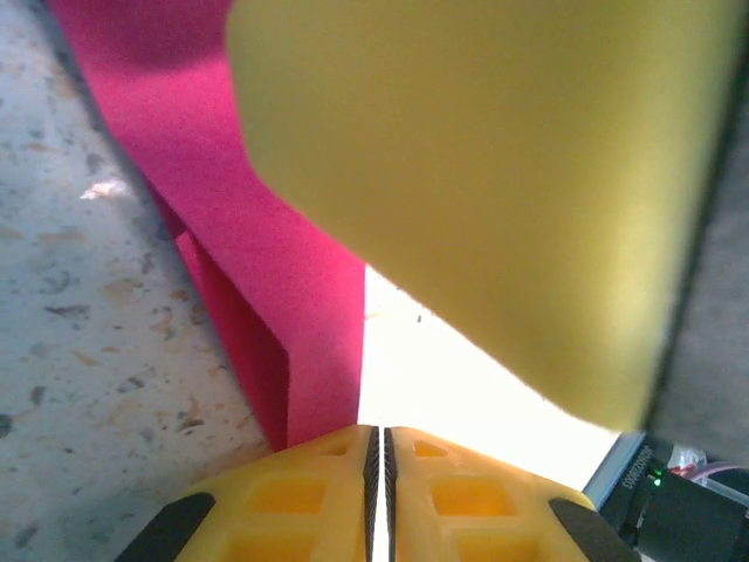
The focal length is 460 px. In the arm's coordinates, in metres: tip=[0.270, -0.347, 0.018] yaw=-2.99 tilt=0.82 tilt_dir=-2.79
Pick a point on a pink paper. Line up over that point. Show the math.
Pink paper: at (282, 289)
Going straight down, the gripper lands at: (352, 429)
Offset right in the picture: about -0.019 m
Offset up in the picture: about 0.037 m
Picture right, in the arm's axes = (cos(yaw), sin(yaw)) = (cos(-2.99), sin(-2.99)) = (-0.989, -0.151)
Picture up, in the arm's axes = (-sin(yaw), cos(yaw)) = (0.151, -0.989)
Move = offset right * picture right + offset up * picture up = -0.019 * (-0.989, -0.151) + 0.037 * (0.151, -0.989) = (0.024, -0.034) m
Goal = tip + move = (0.270, -0.347) + (0.024, -0.034) = (0.294, -0.381) m
Distance to move = sqrt(0.024^2 + (-0.034)^2) = 0.042 m
Lined up already (within 0.02 m)? 0.042 >= 0.02, so no
